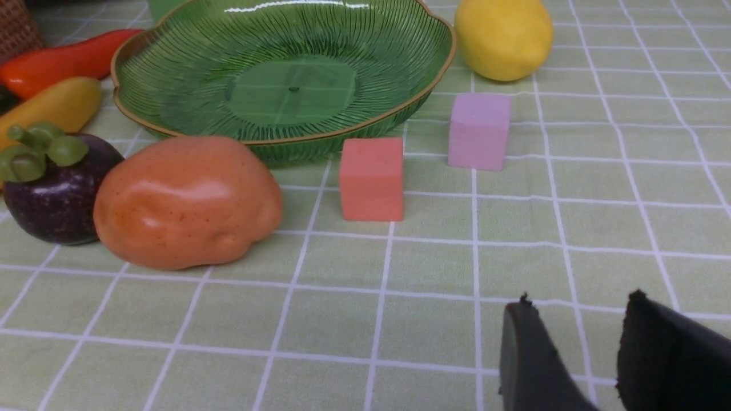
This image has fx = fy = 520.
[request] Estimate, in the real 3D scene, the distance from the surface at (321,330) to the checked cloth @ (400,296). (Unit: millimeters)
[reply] Roughly 43 mm.
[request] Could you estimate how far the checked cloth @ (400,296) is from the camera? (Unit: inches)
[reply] Roughly 10.3 in.
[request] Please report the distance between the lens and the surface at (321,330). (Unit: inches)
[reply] Roughly 9.8 in.
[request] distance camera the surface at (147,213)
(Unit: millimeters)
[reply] Roughly 253 mm.
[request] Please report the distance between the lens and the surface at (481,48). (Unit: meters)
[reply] Roughly 0.392 m.
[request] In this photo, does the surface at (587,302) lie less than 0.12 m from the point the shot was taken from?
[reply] No.
